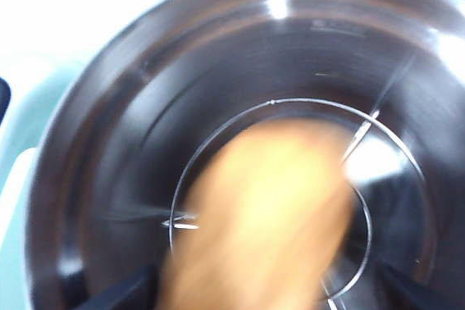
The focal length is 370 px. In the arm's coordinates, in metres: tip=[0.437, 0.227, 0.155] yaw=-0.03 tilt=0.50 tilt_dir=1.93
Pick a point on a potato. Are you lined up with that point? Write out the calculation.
Potato: at (255, 257)
Spot straight below the gripper: (268, 275)
Gap right in the picture ≈ -0.001 m
Gap up in the picture ≈ 0.008 m
Picture right, in the arm's axes = (cos(yaw), sin(yaw)) = (cos(-0.03), sin(-0.03)) = (1.000, -0.030)
Picture up, in the arm's axes = (-sin(yaw), cos(yaw)) = (0.030, 1.000)
Move = gap right × picture right + gap up × picture up = -0.001 × (1.000, -0.030) + 0.008 × (0.030, 1.000) = (-0.001, 0.008) m
Target = tip + move = (0.437, 0.227) + (-0.001, 0.008) = (0.436, 0.235) m
Length of the move = √((-0.001)² + 0.008²) = 0.008 m
Lined up (within 0.02 m)? 0.008 < 0.02, so yes
